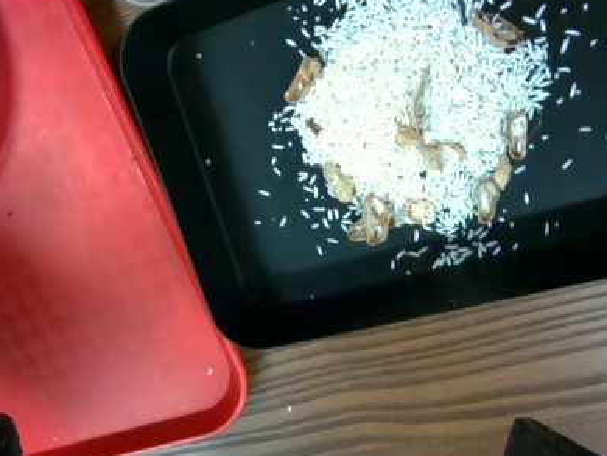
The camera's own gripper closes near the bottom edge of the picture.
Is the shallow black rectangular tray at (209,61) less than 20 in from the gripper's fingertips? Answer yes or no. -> yes
